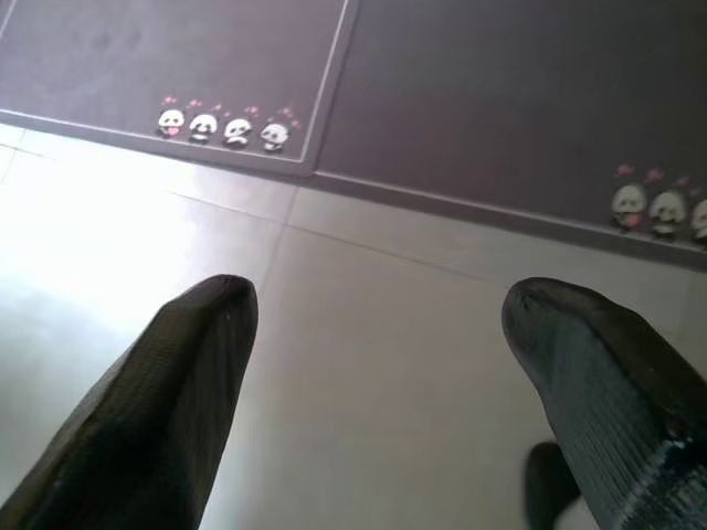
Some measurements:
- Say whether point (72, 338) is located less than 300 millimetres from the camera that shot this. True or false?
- False
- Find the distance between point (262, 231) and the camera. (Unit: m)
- Approximately 0.691 metres
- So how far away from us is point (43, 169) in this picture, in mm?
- Approximately 810 millimetres
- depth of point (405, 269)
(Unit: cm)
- Approximately 63.6 centimetres
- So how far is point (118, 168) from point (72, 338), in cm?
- Approximately 29.5 centimetres
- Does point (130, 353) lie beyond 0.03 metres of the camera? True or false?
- True
